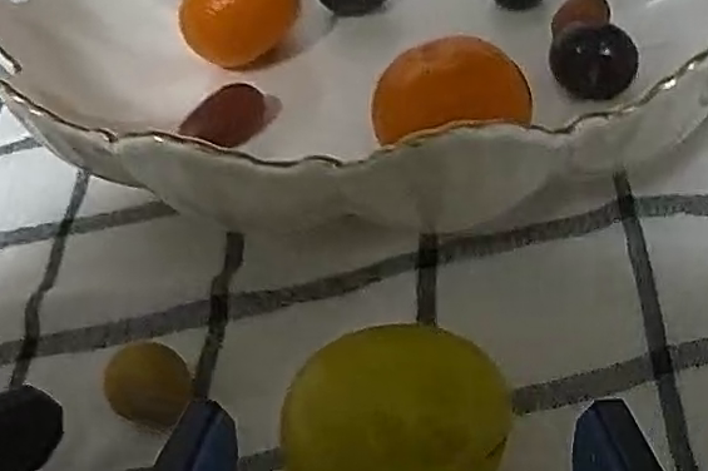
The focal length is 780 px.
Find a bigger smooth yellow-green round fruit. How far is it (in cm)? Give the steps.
Pixel: (396, 417)
Endpoints: (285, 400), (497, 466)
Apparent size = √((497 - 285)² + (466 - 400)²) = 222 px
True size ≈ 4.3 cm
Distance from the camera = focal length × true size / apparent size = 780 × 4.3 / 222 = 15.1 cm
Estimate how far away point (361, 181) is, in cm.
16.3
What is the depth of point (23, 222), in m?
0.252
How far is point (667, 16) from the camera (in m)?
0.253
